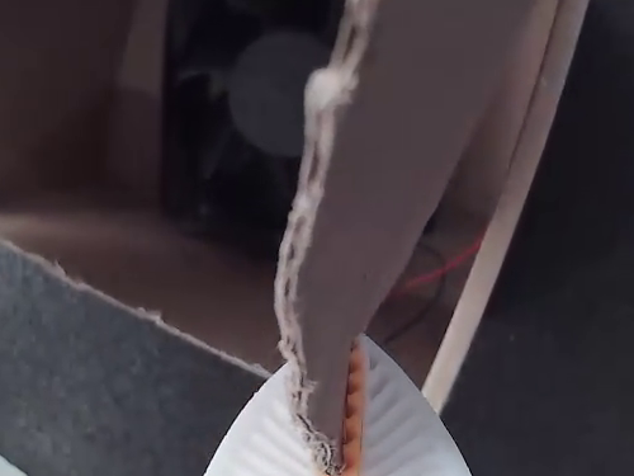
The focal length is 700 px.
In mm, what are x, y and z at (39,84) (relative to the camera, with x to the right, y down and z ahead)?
(-100, -56, 228)

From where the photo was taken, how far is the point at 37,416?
342 mm

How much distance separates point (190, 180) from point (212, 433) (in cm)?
12.1

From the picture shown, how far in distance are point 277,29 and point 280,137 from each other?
1.40 inches

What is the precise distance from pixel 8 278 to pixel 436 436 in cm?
27.5

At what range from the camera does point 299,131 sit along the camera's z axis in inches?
8.62

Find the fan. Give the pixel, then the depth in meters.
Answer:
(247, 116), 0.224 meters

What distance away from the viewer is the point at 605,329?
22.9 centimetres

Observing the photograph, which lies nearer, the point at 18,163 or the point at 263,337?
the point at 263,337

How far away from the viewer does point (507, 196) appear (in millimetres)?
144

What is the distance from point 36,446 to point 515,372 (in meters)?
0.264

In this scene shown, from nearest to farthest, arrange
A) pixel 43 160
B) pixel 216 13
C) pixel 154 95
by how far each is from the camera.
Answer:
pixel 216 13 → pixel 43 160 → pixel 154 95

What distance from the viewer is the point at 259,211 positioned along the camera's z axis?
9.35 inches

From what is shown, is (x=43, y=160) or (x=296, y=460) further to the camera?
(x=43, y=160)

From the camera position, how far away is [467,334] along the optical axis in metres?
0.155

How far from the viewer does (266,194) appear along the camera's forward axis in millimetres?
235

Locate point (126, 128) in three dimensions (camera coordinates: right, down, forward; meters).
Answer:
(-0.079, -0.045, 0.275)

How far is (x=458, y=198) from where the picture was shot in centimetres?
23.6
